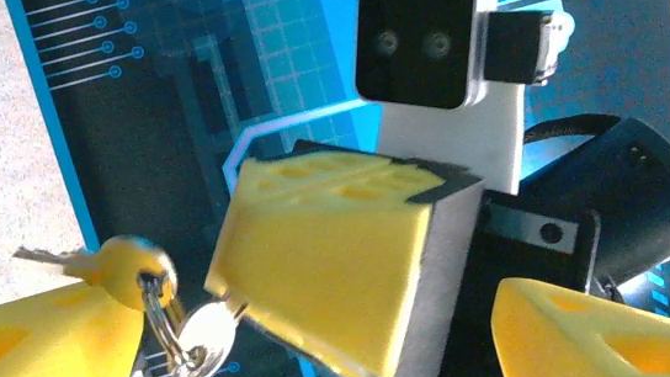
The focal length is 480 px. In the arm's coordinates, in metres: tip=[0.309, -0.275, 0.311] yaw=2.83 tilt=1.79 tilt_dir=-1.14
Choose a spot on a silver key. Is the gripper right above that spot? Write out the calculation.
Silver key: at (205, 335)
Spot straight below the gripper: (315, 301)
Offset right in the picture: about -0.001 m
Offset up in the picture: about -0.004 m
Picture right, in the arm's axes = (cos(yaw), sin(yaw)) = (cos(2.83), sin(2.83)) = (-0.952, 0.307)
Picture up, in the arm's axes = (-sin(yaw), cos(yaw)) = (-0.307, -0.952)
Move = offset right * picture right + offset up * picture up = -0.001 * (-0.952, 0.307) + (-0.004) * (-0.307, -0.952) = (0.002, 0.004) m
Target = tip + move = (0.309, -0.275) + (0.002, 0.004) = (0.311, -0.271) m
Length of the move = sqrt(0.002^2 + 0.004^2) = 0.004 m
Lined up (within 0.02 m)? 0.004 < 0.02, so yes
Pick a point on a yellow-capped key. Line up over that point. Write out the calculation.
Yellow-capped key: at (131, 267)
Spot straight below the gripper: (315, 301)
Offset right in the picture: about -0.015 m
Offset up in the picture: about -0.019 m, after correcting for the viewing angle (in raw pixels, the point is above the landing spot)
Picture right, in the arm's axes = (cos(yaw), sin(yaw)) = (cos(2.83), sin(2.83)) = (-0.952, 0.307)
Picture up, in the arm's axes = (-sin(yaw), cos(yaw)) = (-0.307, -0.952)
Move = offset right * picture right + offset up * picture up = -0.015 * (-0.952, 0.307) + (-0.019) * (-0.307, -0.952) = (0.020, 0.013) m
Target = tip + move = (0.309, -0.275) + (0.020, 0.013) = (0.329, -0.262) m
Length of the move = sqrt(0.020^2 + 0.013^2) = 0.024 m
Lined up before the move (within 0.02 m)? 0.024 >= 0.02, so no
